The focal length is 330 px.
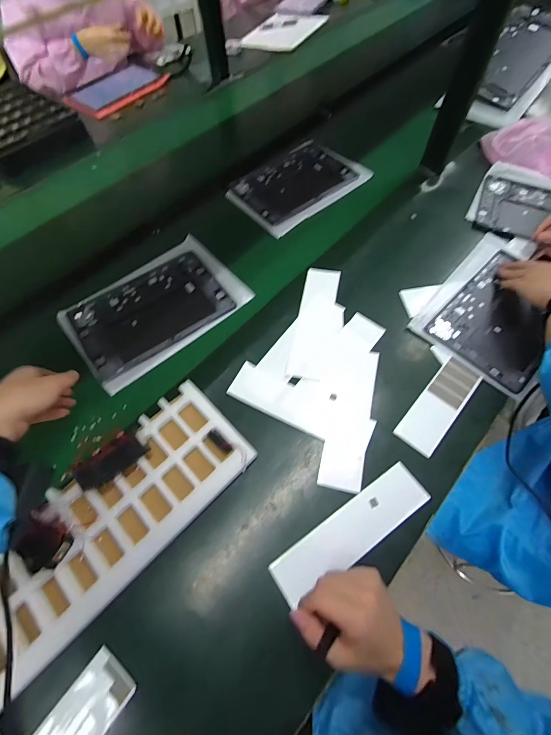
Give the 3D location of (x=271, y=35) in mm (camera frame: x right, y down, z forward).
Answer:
(-13, -1070, 1067)

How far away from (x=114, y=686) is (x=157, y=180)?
3.823 ft

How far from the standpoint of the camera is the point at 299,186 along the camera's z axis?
2.392ft

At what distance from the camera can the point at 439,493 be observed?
43.3 cm

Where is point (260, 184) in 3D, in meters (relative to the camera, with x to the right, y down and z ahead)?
(-0.034, -0.405, 0.731)

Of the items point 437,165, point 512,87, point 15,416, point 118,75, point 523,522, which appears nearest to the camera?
point 15,416

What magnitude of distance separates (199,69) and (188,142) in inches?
7.48

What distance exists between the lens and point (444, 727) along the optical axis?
32.0 cm

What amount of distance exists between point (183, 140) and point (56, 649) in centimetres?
118.3

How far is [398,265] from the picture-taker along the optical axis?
2.036 feet

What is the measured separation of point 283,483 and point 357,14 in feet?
4.942

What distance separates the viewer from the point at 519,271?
0.526 metres

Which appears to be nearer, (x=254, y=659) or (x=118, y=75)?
(x=254, y=659)

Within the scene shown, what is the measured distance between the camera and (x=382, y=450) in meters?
0.463

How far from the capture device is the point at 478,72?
1.810ft

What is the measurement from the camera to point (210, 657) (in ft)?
1.277

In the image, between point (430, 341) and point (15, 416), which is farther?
point (430, 341)

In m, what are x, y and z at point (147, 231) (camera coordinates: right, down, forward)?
(-0.264, -0.280, 0.682)

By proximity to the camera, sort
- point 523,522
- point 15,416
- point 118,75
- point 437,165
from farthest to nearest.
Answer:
point 118,75, point 437,165, point 523,522, point 15,416

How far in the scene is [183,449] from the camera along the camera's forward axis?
1.450ft

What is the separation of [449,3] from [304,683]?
168.1cm

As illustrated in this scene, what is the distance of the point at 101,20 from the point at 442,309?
1335mm

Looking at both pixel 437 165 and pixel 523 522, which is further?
pixel 437 165
